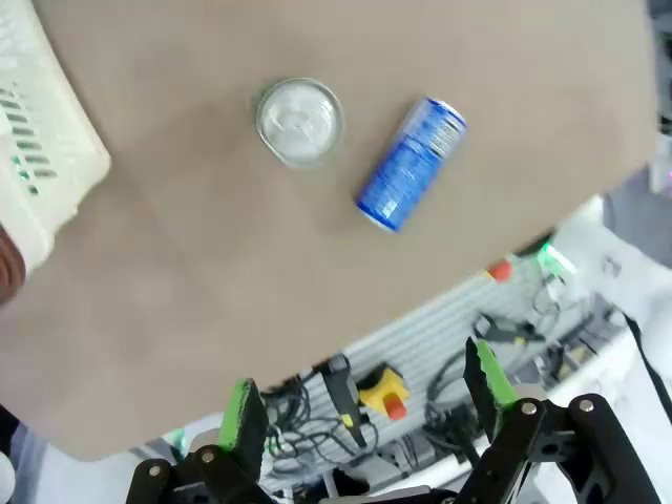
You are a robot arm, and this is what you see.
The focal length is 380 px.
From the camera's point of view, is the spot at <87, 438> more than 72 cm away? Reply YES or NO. NO.
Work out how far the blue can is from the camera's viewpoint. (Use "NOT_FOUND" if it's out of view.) 34.7 cm.
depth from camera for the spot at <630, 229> 224.1 cm.
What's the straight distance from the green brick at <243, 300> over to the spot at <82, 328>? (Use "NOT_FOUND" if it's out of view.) NOT_FOUND
